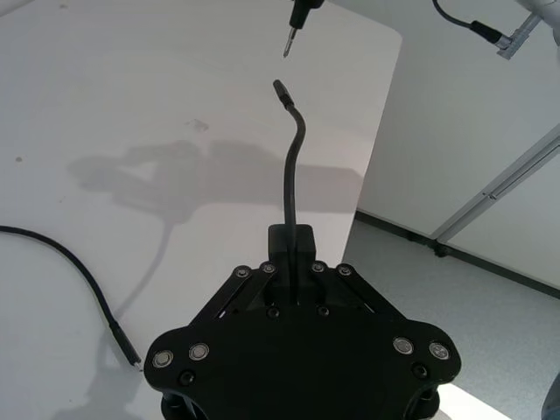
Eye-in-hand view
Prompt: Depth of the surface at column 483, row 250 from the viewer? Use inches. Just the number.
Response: 53.4

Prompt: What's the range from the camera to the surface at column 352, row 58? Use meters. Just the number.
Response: 0.577

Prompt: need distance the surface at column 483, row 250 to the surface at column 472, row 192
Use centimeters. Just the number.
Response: 35.2

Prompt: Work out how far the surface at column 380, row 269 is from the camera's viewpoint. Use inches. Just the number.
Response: 53.9

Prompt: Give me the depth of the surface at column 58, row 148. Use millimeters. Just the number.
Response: 349

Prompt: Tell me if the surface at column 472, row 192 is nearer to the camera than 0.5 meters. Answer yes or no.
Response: No

